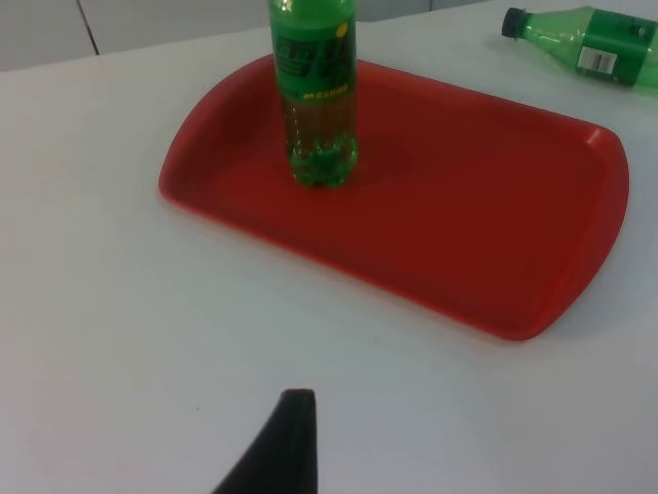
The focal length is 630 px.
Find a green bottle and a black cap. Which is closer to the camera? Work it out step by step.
Green bottle: at (314, 35), depth ≈ 43.7 cm
Black cap: at (515, 20), depth ≈ 65.2 cm
Depths: 43.7 < 65.2
Answer: green bottle
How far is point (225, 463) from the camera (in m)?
0.403
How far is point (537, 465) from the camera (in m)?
0.396
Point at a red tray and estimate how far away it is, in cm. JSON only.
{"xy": [480, 206], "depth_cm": 53.6}
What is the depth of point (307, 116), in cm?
49.3
